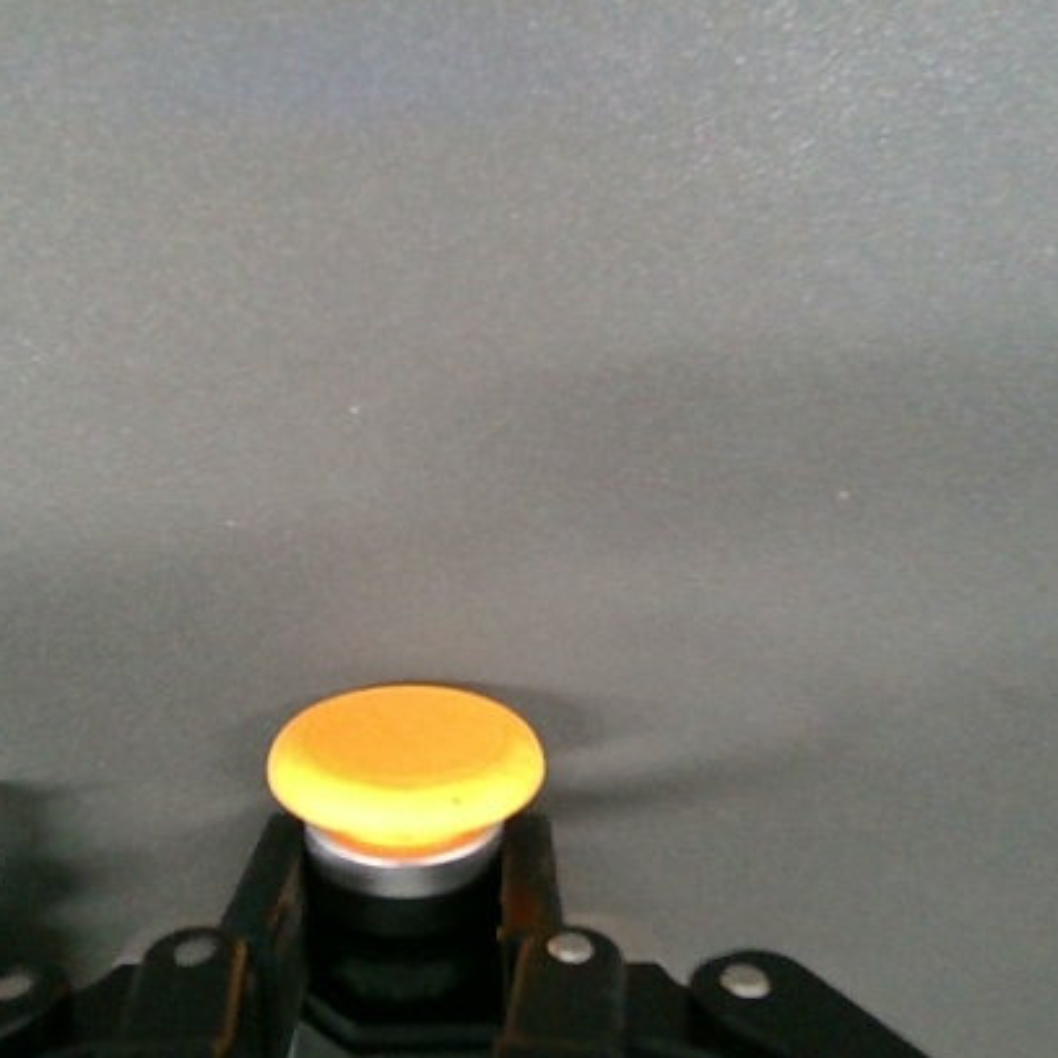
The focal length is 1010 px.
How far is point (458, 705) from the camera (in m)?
0.155
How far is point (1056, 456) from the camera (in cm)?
16.0
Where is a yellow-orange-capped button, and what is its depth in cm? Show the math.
Pixel: (401, 770)
Endpoints: (269, 770), (541, 770)
Size in pixels = 541 - 269 = 272 px
Actual size: about 3.9 cm
Distance = focal length * actual size / size in pixels = 1010 * 3.9 / 272 = 14.5 cm
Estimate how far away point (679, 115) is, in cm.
14.7
